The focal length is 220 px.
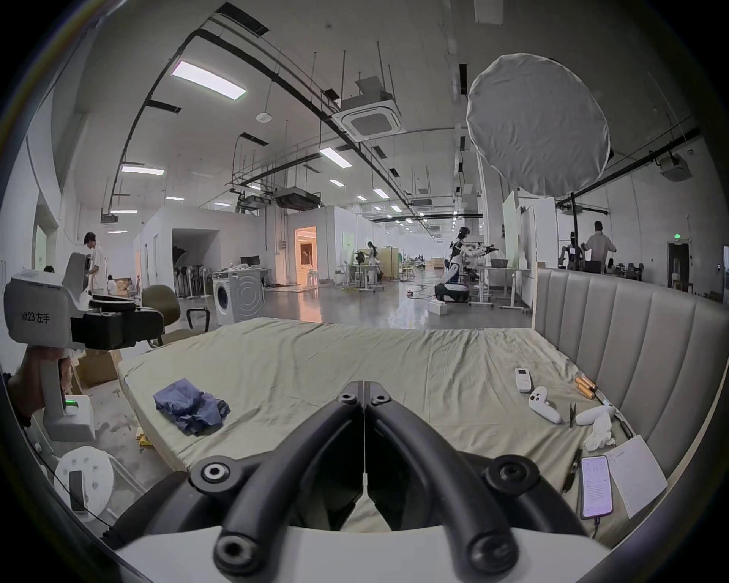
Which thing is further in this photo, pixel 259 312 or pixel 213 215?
pixel 213 215

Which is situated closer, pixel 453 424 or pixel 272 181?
pixel 453 424

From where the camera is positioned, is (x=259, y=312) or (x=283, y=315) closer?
(x=259, y=312)

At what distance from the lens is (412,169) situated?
7.58 meters

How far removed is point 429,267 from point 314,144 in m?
5.68

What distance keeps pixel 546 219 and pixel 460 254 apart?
1.96 meters

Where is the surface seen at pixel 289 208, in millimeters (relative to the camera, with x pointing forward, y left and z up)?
(7374, 2835, 3128)

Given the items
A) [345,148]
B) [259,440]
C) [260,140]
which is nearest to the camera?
[259,440]

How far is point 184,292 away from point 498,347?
8324 millimetres

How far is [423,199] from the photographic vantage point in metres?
7.45

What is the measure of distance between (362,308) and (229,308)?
2.42 m

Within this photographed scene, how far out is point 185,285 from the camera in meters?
5.67

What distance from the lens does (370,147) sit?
6.54 m

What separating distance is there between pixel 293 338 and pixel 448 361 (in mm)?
786

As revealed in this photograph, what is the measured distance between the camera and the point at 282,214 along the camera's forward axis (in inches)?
306.84

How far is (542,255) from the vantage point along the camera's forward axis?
240.8cm

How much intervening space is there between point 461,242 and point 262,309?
12.563ft

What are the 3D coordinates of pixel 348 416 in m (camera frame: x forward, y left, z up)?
(0.079, 0.007, -0.051)

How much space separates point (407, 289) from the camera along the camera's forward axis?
19.684 ft

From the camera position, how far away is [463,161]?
593.9 centimetres

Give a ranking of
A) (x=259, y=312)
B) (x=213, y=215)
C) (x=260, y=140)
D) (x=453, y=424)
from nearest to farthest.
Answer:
1. (x=453, y=424)
2. (x=259, y=312)
3. (x=260, y=140)
4. (x=213, y=215)

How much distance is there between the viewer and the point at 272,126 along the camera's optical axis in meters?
4.82

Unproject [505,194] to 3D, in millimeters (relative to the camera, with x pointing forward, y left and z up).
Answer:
(4784, -3909, 2720)
